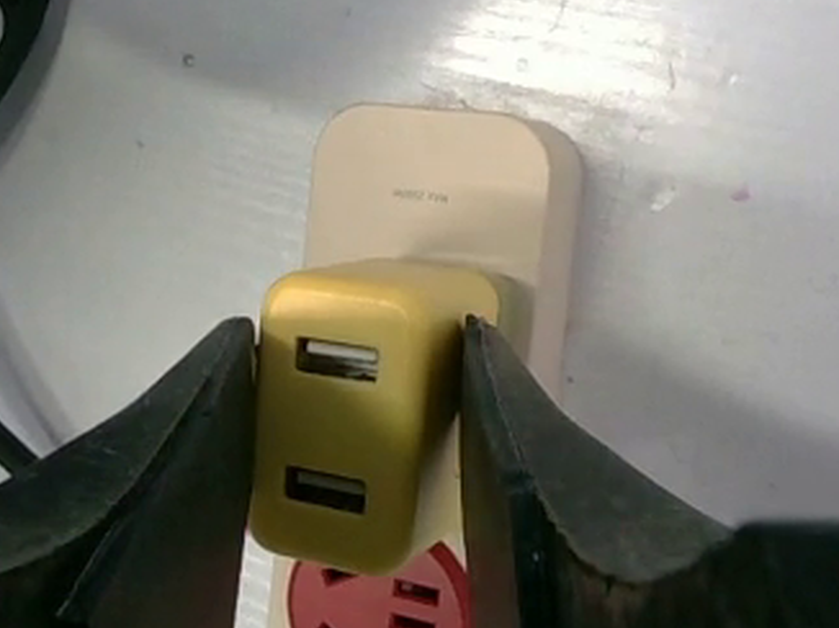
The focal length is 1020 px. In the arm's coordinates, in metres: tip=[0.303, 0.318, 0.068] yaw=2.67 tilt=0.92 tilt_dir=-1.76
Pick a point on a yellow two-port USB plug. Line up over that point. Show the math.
Yellow two-port USB plug: at (351, 438)
Spot straight below the gripper: (357, 346)
Gap right in the picture ≈ 0.006 m
Gap up in the picture ≈ -0.009 m
Picture right, in the arm's axes = (cos(yaw), sin(yaw)) = (cos(2.67), sin(2.67)) = (-0.891, 0.454)
Picture up, in the arm's axes = (-sin(yaw), cos(yaw)) = (-0.454, -0.891)
Move = gap right × picture right + gap up × picture up = 0.006 × (-0.891, 0.454) + (-0.009) × (-0.454, -0.891) = (-0.001, 0.011) m
New position = tip + move = (0.303, 0.318) + (-0.001, 0.011) = (0.302, 0.329) m
Length of the move = √((-0.001)² + 0.011²) = 0.011 m
Lined up already (within 0.02 m)? 0.011 < 0.02, so yes
